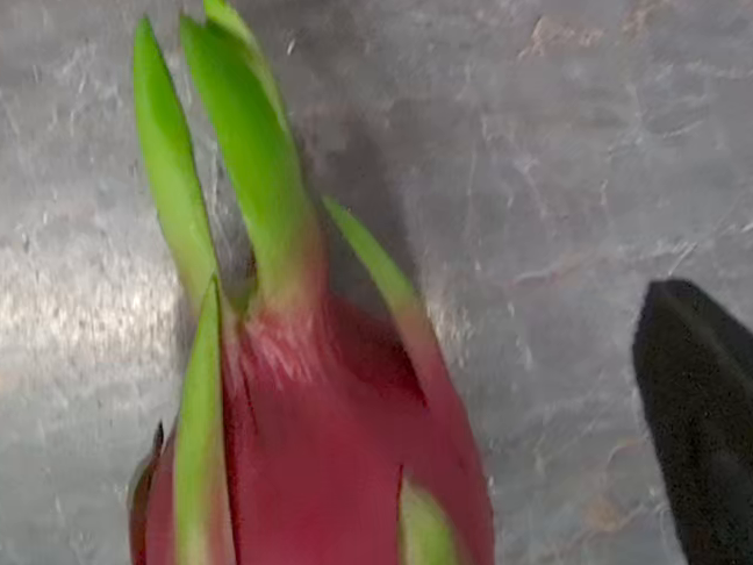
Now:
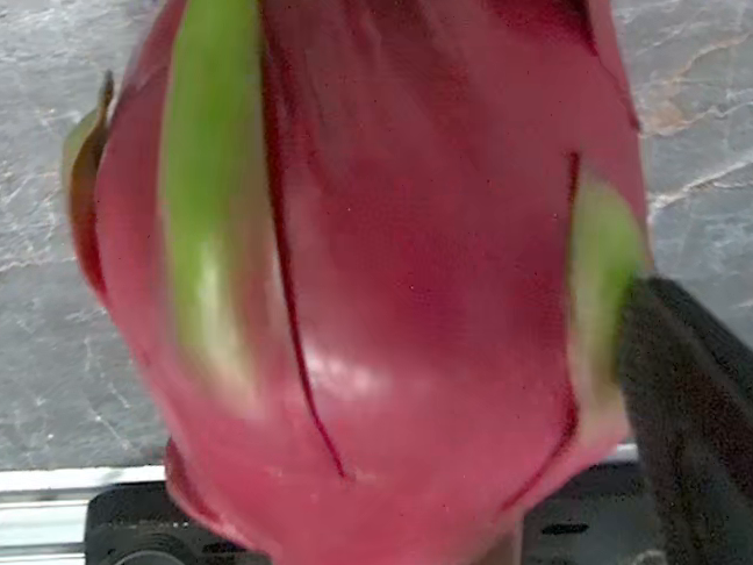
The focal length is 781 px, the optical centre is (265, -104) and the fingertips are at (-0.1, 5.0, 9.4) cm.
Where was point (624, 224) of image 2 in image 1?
[435, 516]
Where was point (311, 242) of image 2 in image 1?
[249, 520]
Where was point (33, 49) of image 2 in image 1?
[117, 431]
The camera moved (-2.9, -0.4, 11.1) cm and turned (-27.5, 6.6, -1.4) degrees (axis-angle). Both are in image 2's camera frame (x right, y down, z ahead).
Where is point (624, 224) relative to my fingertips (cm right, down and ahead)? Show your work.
Same point in image 1: (435, 516)
Lens distortion: small
Without the rotation = (435, 516) rotated by (27.5, -6.6, 1.4) degrees = (309, 44)
Disparity in x = 309 - 624 = -315 px
Pixels from centre = 309 - 265 = 44 px
Depth = (focal length · move right - pixels from centre · move ahead) / disparity = (781 · (-2.9) - 44 · 11.1) / (-315) = (-2264.9 - 488.4) / (-315) = -2753.3 / (-315) = 8.7 cm
Right of the camera ≈ 4.0 cm
Down from the camera ≈ 3.4 cm
From the fingertips = (right, down, depth) - fingertips = (4.0, 3.4, 8.7) - (-0.1, 5.0, 9.4) = (4.1, -1.6, -0.7) cm
Would the fingertips close on that exact spot? maybe
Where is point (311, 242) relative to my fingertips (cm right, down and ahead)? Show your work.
Same point in image 1: (249, 520)
Lens distortion: small, but non-square pixels can throw off triangulation
Depth by eye ≈ 7.4 cm
Right of the camera ≈ 0.4 cm
Down from the camera ≈ 3.1 cm
From the fingertips = (right, down, depth) - fingertips = (0.4, 3.1, 7.4) - (-0.1, 5.0, 9.4) = (0.5, -1.9, -2.0) cm
Would the fingertips close on that exact spot? no
